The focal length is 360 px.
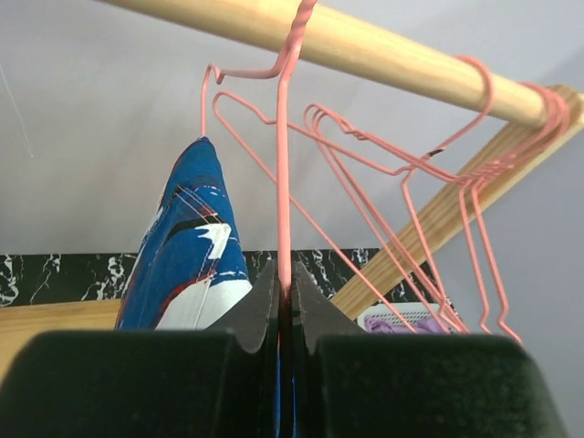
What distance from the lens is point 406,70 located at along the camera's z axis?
214 mm

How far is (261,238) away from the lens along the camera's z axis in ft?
2.565

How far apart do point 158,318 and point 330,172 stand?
51.9 centimetres

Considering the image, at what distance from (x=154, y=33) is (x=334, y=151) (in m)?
0.332

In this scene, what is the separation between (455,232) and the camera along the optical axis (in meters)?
0.398

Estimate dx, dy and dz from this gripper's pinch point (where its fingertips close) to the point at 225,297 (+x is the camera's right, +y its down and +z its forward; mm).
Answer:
(-33, 20, 36)

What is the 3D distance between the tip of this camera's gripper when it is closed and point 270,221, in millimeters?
590

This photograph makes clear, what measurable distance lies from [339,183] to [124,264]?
438 millimetres

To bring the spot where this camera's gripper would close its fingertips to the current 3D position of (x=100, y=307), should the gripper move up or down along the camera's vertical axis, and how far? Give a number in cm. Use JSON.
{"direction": "down", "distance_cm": 11.4}

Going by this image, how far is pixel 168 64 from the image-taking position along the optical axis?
1.362ft

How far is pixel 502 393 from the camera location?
0.100 ft

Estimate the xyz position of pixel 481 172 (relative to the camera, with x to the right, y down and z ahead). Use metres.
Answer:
(0.183, -0.049, 0.343)

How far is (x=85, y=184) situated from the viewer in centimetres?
51.8

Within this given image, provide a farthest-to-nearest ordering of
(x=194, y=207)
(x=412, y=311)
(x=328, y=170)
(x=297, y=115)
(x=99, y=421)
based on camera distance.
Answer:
1. (x=412, y=311)
2. (x=328, y=170)
3. (x=297, y=115)
4. (x=194, y=207)
5. (x=99, y=421)

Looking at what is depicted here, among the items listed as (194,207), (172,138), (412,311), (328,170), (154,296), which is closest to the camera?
(154,296)

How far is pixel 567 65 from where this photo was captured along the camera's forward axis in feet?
2.100

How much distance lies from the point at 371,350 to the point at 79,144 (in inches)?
20.79

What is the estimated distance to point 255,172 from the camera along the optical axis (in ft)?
1.985

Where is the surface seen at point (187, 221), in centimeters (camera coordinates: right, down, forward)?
(-6.6, -0.1, 22.3)

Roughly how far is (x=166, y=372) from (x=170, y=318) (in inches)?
6.65

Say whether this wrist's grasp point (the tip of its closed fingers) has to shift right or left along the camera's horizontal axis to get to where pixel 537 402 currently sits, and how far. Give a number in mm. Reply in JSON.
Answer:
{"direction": "right", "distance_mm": 23}

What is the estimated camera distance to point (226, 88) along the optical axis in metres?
0.463

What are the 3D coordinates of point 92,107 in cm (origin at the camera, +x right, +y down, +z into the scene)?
(-24.3, -14.0, 42.7)

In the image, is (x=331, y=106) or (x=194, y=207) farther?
(x=331, y=106)

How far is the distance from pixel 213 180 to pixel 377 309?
0.548 metres

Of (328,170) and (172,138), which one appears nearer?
(172,138)

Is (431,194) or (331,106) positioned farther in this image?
(431,194)
